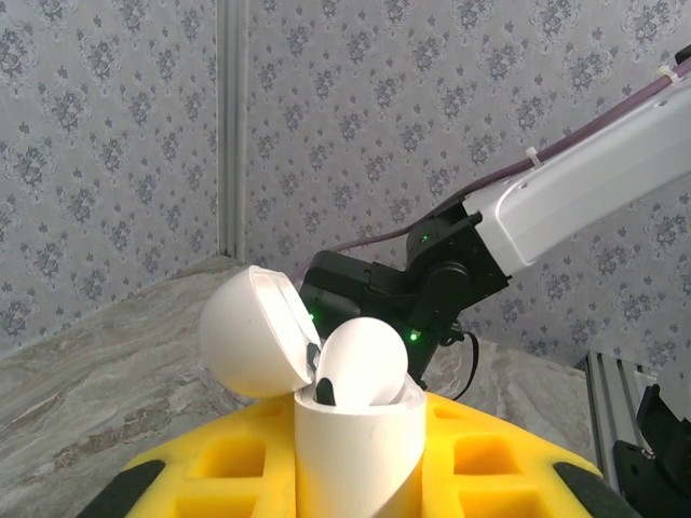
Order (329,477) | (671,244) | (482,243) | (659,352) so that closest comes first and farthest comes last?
(329,477) → (482,243) → (671,244) → (659,352)

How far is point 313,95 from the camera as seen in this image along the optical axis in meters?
0.751

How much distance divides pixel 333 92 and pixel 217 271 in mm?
394

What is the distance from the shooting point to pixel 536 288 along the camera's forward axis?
694 millimetres

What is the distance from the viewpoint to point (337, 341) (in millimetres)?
73

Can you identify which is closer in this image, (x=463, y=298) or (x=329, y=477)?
(x=329, y=477)

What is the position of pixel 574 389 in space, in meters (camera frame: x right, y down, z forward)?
(0.337, 0.189, 0.611)

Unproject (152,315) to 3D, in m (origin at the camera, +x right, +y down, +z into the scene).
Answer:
(-0.295, 0.087, 0.653)

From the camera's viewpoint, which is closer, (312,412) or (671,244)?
(312,412)

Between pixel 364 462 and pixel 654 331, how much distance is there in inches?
29.80

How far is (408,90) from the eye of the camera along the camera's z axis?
2.253 ft

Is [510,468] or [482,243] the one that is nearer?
[510,468]

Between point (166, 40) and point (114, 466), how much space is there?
0.606 meters

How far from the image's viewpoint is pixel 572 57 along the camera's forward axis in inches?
22.99

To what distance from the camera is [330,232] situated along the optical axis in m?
0.826

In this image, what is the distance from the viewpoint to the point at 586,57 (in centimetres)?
57.7

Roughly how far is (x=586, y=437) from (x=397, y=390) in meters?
0.578

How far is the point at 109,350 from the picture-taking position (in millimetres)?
570

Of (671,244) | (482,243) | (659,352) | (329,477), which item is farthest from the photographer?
(659,352)

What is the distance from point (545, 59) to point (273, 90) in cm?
45.5

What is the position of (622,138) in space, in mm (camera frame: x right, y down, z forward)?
(163, -70, 244)

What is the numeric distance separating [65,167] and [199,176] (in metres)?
0.256

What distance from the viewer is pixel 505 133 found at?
0.651 metres
